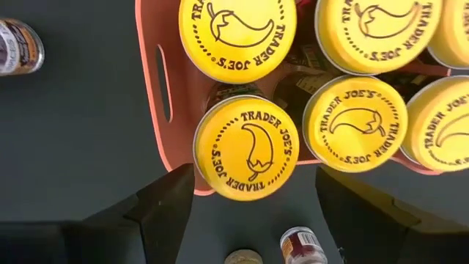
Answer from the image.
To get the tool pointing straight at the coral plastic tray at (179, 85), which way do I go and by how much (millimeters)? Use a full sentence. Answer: The alignment correction needed for the coral plastic tray at (179, 85) in the tool frame is 52 mm left and 26 mm up.
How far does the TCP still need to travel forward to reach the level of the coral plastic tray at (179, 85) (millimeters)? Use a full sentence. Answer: In the pointing direction, the distance still to close between the jaws and the coral plastic tray at (179, 85) is 84 mm.
